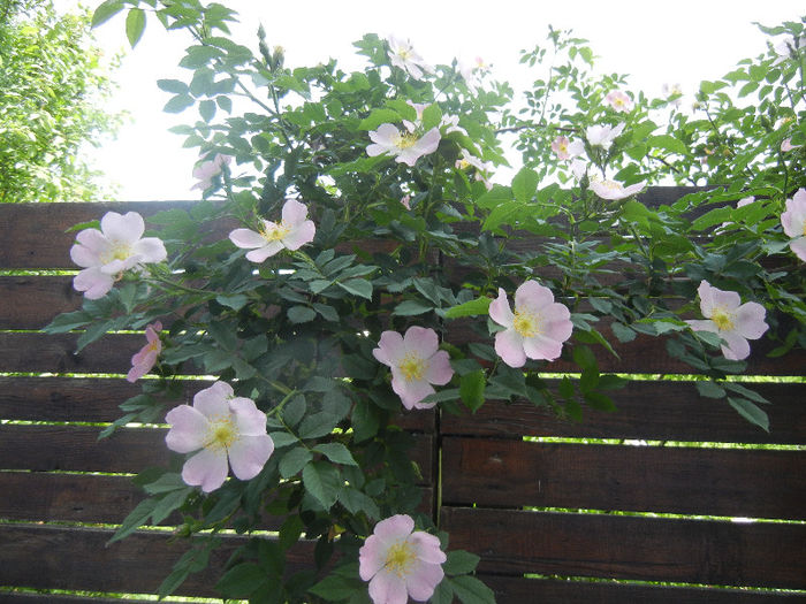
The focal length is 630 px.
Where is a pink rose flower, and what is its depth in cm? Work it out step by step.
Location: (219, 437)
Opposite edges: (167, 414), (267, 459)
Span in the image = sqrt((267 - 167)**2 + (459 - 414)**2) = 110 px
Actual span ~ 5.3 cm
Depth = focal length * actual span / span in the image = 630 * 5.3 / 110 = 30.4 cm
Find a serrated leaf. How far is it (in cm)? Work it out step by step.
Location: (470, 308)
Opposite edges: (445, 314), (491, 303)
Span in the image = sqrt((491 - 445)**2 + (314 - 303)**2) = 47 px
Actual span ~ 2.3 cm
Depth = focal length * actual span / span in the image = 630 * 2.3 / 47 = 30.8 cm
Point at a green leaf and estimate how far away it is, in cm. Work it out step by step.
Location: (242, 580)
Opposite edges: (217, 589), (265, 571)
Span in the image = sqrt((265 - 217)**2 + (589 - 571)**2) = 51 px
Actual span ~ 2.9 cm
Depth = focal length * actual span / span in the image = 630 * 2.9 / 51 = 35.8 cm
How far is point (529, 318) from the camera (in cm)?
33.5
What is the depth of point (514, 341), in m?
0.323
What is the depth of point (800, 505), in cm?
51.4
